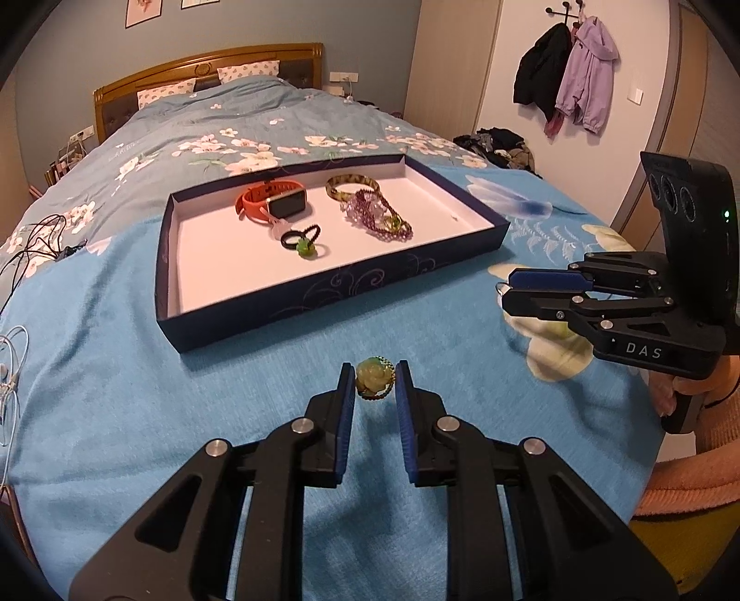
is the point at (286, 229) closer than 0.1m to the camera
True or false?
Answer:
false
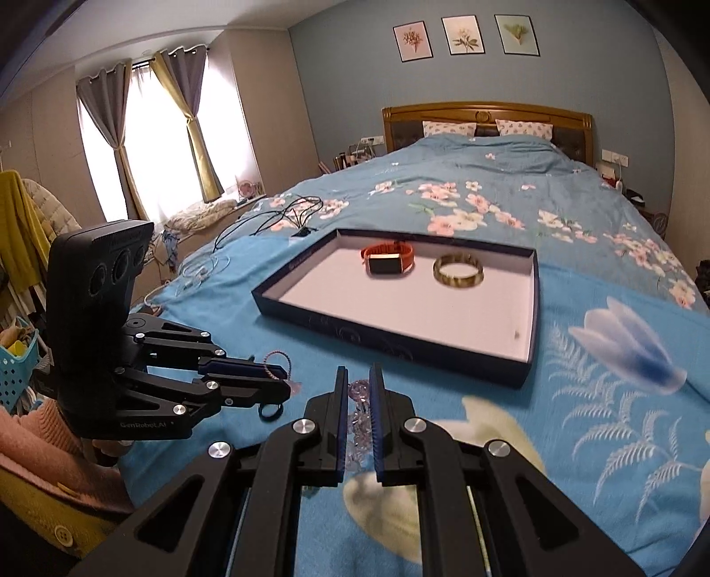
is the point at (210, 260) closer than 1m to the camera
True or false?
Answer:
true
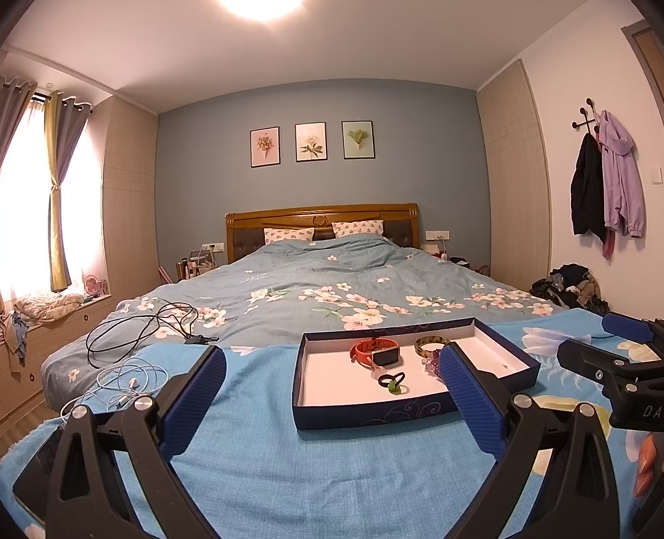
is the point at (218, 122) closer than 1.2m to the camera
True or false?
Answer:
false
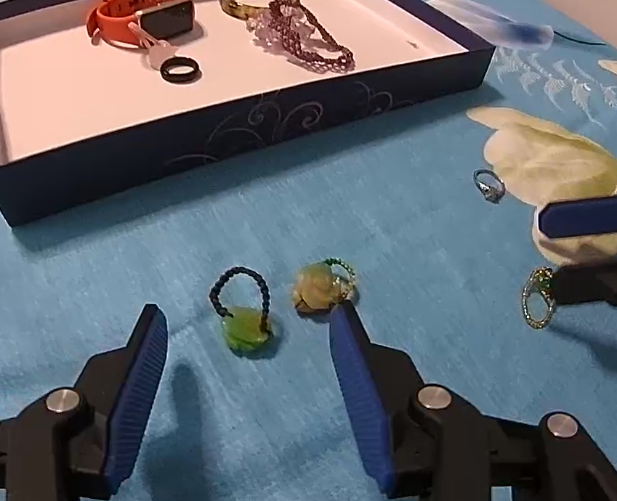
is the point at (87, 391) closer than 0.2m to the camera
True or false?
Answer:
true
